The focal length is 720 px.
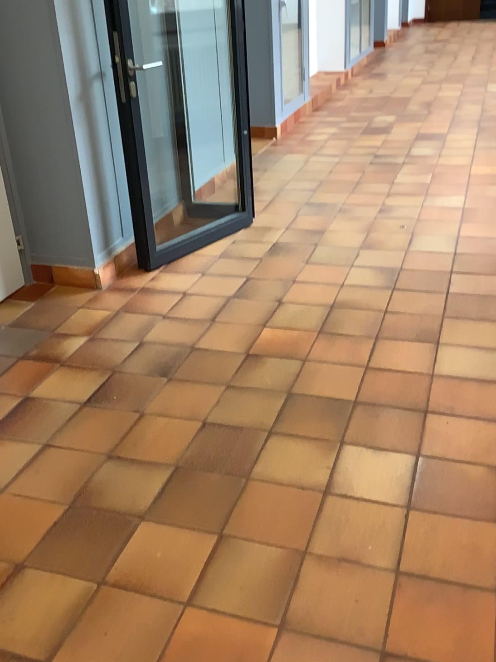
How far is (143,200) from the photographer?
12.4ft

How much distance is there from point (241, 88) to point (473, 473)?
9.32ft

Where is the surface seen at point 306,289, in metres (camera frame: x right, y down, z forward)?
(0.29, -0.21, 3.62)

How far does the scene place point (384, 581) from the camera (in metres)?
1.93

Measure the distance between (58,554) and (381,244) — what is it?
2643 millimetres

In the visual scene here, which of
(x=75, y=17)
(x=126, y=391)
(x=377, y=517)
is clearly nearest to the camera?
(x=377, y=517)

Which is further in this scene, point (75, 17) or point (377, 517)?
point (75, 17)

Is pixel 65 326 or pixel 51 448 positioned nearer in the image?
pixel 51 448

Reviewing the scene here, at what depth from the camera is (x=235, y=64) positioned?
4.21 m

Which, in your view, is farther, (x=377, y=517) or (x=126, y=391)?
(x=126, y=391)

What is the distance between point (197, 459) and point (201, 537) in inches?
14.5

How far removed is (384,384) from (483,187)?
2.63m

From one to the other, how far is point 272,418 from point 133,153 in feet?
5.54

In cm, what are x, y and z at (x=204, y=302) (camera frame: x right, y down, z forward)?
(-21, -14, 353)

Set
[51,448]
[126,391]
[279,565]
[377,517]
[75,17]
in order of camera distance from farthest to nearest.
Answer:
[75,17] > [126,391] > [51,448] > [377,517] > [279,565]

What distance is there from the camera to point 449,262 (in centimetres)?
381

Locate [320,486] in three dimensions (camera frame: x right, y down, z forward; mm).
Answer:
(224, 483, 2281)

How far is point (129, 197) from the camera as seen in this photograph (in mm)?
3683

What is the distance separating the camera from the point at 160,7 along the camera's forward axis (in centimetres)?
398

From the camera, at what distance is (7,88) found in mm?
3321

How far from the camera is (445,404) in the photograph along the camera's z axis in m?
2.66

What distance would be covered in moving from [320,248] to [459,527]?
2257mm

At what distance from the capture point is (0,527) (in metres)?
2.18
